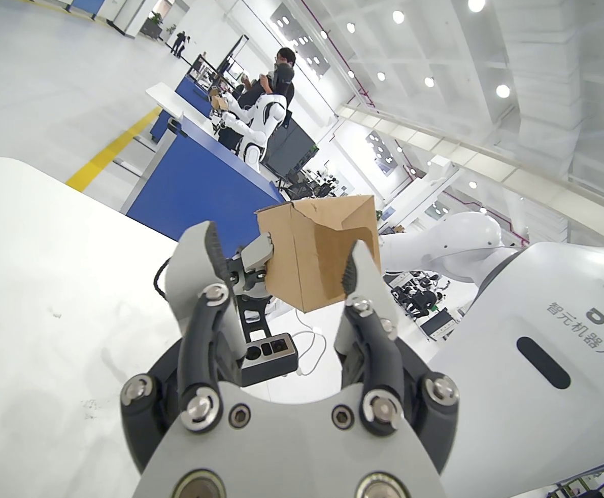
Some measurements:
Query: Order the point at <282, 155> and the point at <54, 171> by distance to the camera: which is closest?
Result: The nearer one is the point at <54, 171>.
Query: Which is farther out, the point at <403, 94> or the point at <147, 230>?
Result: The point at <403, 94> is deeper.
Query: Is it the case that the point at <310, 11> is closer to the camera than the point at <319, 253>?
Result: no
Query: How far into the scene is the point at <99, 72>, counting from the camera? (Unit: m)
Result: Depth: 2.83 meters.
Query: distance the point at <99, 72> and the point at <319, 253>
(Unit: m)
Result: That's roughly 4.41 meters.
